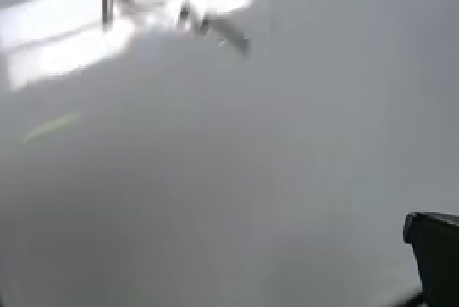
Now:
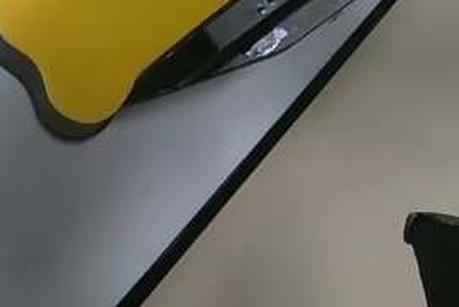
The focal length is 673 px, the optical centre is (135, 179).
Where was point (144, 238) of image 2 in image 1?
out of view
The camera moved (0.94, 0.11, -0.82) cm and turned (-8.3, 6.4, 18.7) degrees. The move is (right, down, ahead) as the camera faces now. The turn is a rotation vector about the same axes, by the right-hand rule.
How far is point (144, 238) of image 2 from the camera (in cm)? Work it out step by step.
Match in image 1: out of view, so can't triangulate
Depth ≈ 15.8 cm
